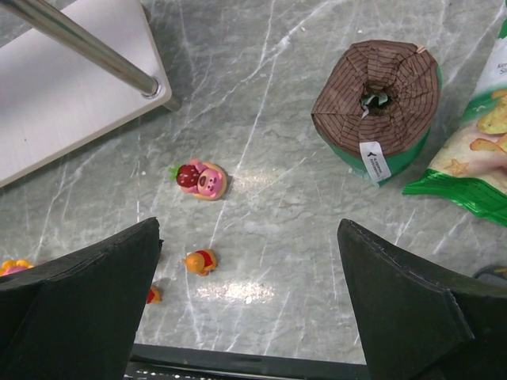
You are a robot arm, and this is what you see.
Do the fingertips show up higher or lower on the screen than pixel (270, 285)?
higher

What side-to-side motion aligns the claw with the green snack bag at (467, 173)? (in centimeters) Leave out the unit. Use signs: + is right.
21.1

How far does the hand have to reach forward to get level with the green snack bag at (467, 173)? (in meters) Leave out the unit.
0.128

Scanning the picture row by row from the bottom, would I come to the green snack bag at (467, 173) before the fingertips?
no

